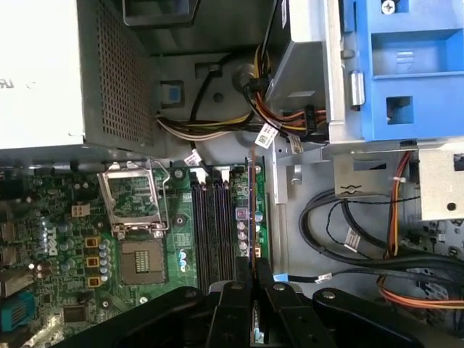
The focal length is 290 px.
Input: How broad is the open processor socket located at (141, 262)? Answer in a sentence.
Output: The open processor socket located at (141, 262) is roughly 1.5 in across.
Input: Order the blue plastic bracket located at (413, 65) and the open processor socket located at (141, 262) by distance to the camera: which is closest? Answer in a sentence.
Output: Checking the blue plastic bracket located at (413, 65) against the open processor socket located at (141, 262), the one with less depth is the blue plastic bracket.
